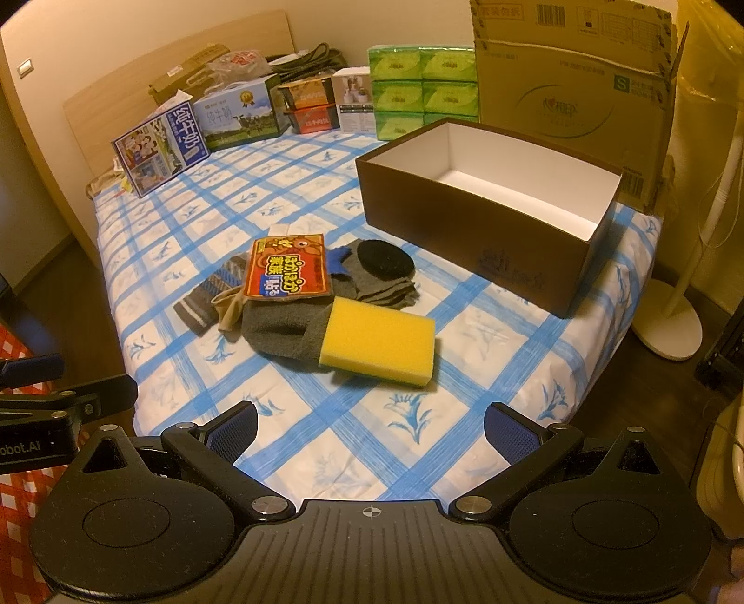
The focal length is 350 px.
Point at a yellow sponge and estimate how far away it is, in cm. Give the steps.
Location: (373, 340)
Edge pixels: (326, 329), (433, 354)
Size in pixels = sqrt((433 - 326)**2 + (354 - 329)**2) = 110 px
Actual size ~ 10.9 cm
Depth = focal length * actual size / size in pixels = 350 * 10.9 / 110 = 34.7 cm
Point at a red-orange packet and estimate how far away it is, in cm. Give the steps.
Location: (288, 265)
Edge pixels: (247, 271), (325, 264)
Size in pixels = sqrt((325 - 247)**2 + (271 - 264)**2) = 78 px
Actual size ~ 10.4 cm
Depth = focal length * actual size / size in pixels = 350 * 10.4 / 78 = 46.7 cm
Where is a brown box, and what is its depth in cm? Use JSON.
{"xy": [502, 223], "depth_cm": 36.0}
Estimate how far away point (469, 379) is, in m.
0.350
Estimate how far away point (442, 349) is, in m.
0.379
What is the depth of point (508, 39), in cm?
45.7
